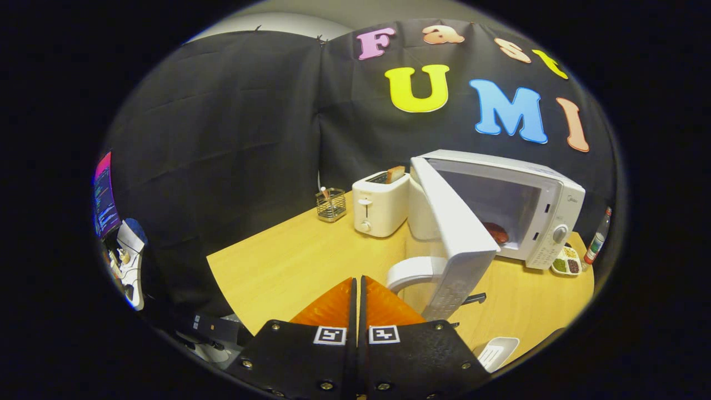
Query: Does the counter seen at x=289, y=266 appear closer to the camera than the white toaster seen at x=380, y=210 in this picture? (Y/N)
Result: Y
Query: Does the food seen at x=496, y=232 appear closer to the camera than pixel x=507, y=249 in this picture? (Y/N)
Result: N
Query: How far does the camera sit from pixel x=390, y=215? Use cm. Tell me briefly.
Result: The range from the camera to pixel x=390, y=215 is 46.9 cm.
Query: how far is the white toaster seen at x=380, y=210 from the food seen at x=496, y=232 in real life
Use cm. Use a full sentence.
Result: The white toaster seen at x=380, y=210 lies at a distance from the food seen at x=496, y=232 of about 30.5 cm.
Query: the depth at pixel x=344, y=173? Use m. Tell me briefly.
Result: The distance from the camera to pixel x=344, y=173 is 1.011 m.
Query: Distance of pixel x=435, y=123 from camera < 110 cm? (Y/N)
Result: Y
